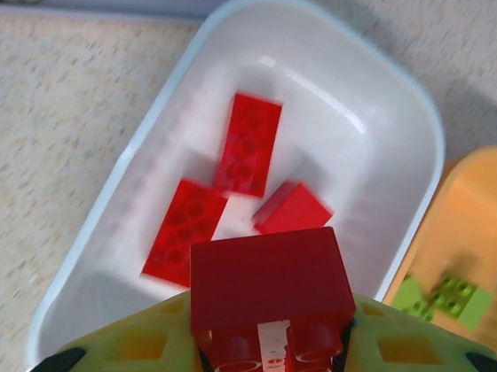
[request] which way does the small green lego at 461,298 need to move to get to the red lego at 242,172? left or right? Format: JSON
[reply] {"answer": "left"}
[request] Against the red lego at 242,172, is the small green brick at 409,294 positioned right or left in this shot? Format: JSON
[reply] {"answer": "right"}
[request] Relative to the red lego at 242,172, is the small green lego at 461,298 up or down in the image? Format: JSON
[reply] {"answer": "down"}
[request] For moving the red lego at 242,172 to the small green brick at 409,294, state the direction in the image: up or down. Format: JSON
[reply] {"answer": "down"}
